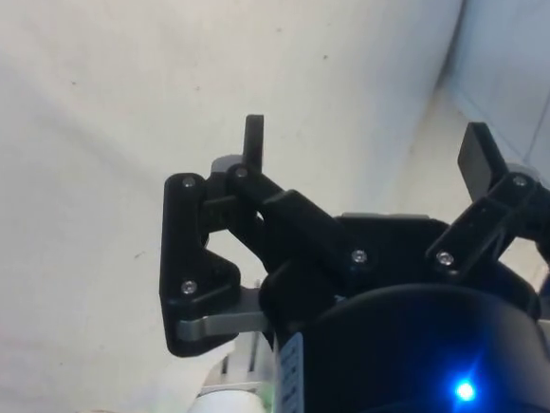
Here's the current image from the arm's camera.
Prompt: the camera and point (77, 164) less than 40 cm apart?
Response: no

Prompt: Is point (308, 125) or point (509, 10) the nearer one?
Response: point (509, 10)

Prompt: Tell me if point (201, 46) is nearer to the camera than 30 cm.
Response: no

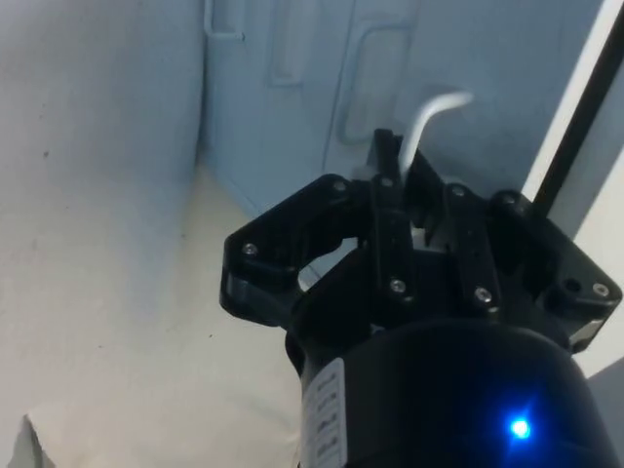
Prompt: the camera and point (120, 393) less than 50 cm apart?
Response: no

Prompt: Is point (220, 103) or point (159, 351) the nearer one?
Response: point (220, 103)

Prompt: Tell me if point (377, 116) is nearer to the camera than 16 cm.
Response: no

